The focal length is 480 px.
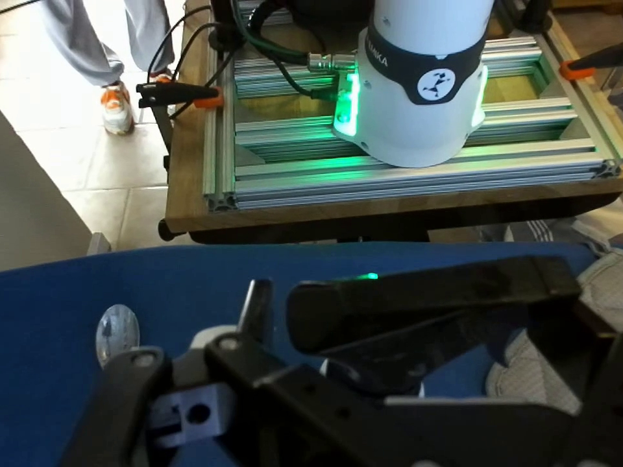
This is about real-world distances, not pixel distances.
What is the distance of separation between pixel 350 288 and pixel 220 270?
0.311m

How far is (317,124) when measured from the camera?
60.9 centimetres

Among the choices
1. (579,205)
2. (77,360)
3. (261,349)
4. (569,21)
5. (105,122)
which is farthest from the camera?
(569,21)

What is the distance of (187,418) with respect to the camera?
11.4cm

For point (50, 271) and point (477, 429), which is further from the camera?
point (50, 271)

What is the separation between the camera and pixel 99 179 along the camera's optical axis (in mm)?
1654

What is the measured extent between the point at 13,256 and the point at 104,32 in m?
1.355

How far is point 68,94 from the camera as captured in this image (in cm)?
190.9

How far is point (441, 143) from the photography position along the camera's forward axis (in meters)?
0.543

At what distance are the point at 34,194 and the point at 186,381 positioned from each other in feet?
4.018

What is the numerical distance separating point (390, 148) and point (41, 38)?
85.50 inches

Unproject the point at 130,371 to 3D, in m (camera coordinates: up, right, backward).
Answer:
(-0.030, -0.039, -0.103)

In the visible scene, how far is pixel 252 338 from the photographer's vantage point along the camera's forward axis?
119mm

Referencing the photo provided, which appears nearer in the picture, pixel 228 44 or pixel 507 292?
pixel 507 292

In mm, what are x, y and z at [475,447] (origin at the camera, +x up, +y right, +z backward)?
(-38, 29, -84)

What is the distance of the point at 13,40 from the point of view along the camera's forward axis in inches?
83.51

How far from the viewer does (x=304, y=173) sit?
1.869 ft

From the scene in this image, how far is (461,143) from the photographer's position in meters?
0.572

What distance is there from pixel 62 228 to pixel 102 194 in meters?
0.360

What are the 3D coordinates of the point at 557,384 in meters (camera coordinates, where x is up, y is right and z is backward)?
(-0.113, 0.184, -0.354)

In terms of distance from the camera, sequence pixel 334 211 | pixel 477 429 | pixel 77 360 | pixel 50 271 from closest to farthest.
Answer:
1. pixel 477 429
2. pixel 77 360
3. pixel 50 271
4. pixel 334 211

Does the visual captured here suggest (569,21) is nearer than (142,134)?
No

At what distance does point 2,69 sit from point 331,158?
6.629 ft
